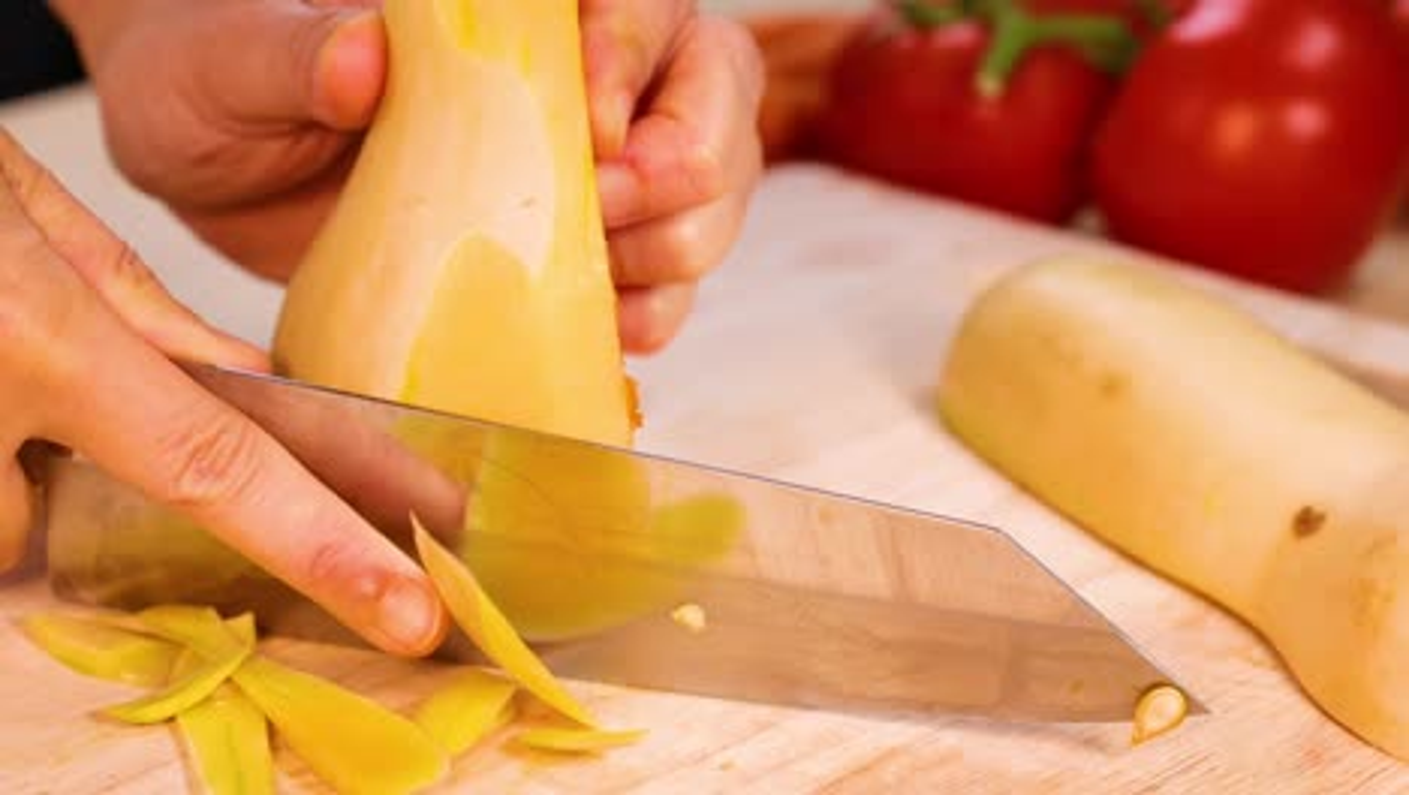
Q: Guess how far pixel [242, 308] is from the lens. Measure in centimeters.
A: 65 cm
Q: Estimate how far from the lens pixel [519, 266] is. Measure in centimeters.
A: 49 cm
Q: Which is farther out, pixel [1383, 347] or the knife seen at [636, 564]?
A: Pixel [1383, 347]
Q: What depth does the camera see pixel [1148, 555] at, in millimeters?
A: 539 mm
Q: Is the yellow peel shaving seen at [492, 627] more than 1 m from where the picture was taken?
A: Nope
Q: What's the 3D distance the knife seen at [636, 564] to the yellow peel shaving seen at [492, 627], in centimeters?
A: 3 cm
